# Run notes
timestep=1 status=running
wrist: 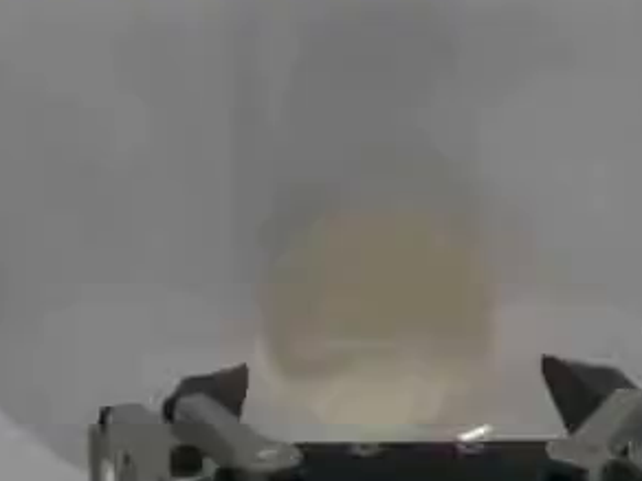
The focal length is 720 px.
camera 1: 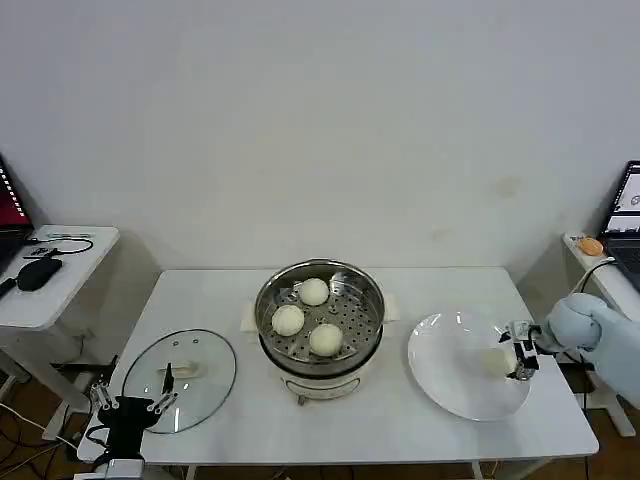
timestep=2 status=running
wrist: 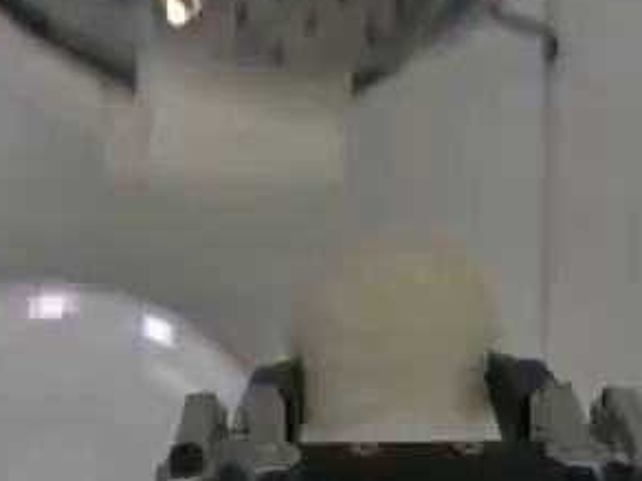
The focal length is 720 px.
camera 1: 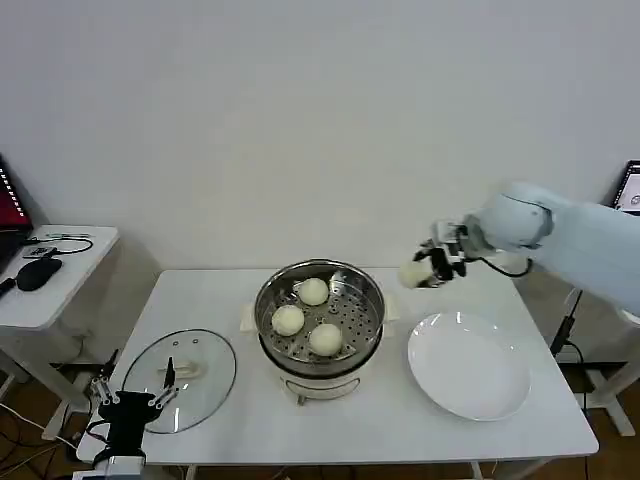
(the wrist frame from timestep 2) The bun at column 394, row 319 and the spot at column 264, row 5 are 8.1 inches apart.
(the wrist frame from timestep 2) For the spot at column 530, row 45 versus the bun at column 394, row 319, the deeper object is the spot at column 530, row 45.
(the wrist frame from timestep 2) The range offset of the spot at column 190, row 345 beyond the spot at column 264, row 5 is 3.5 inches.
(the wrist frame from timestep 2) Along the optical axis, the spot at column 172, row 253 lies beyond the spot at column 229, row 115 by 7.2 inches.
